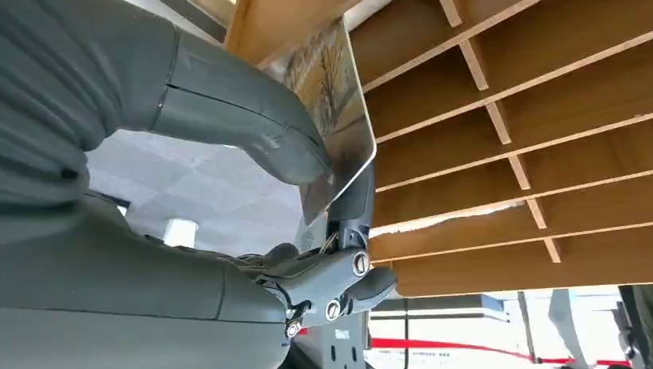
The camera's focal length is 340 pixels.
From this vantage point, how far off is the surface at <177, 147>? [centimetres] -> 180.2 cm
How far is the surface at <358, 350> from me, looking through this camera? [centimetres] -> 121.8 cm
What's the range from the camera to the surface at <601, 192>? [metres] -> 0.163 m
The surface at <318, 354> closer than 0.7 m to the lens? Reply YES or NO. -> NO
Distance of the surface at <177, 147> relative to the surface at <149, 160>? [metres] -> 0.263 m
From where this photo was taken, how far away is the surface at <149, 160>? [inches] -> 76.3 in
